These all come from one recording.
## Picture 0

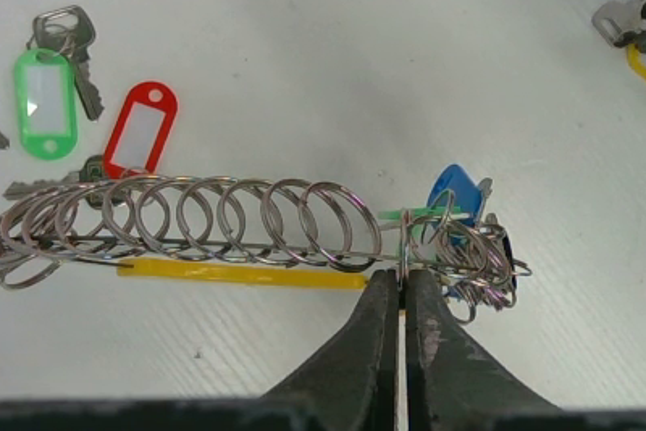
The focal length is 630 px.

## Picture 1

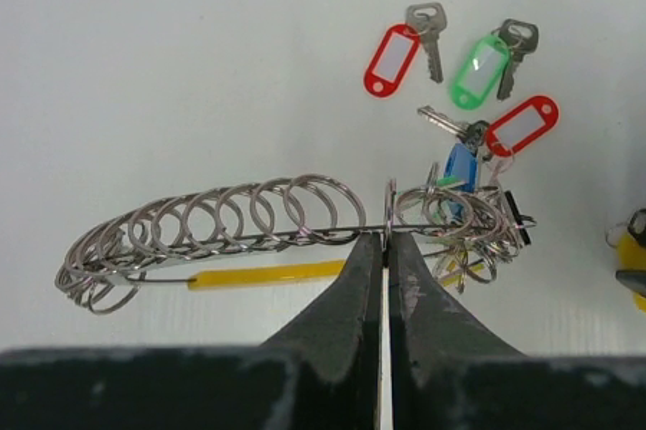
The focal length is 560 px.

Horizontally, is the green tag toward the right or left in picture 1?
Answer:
Right
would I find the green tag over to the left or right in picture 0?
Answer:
Left
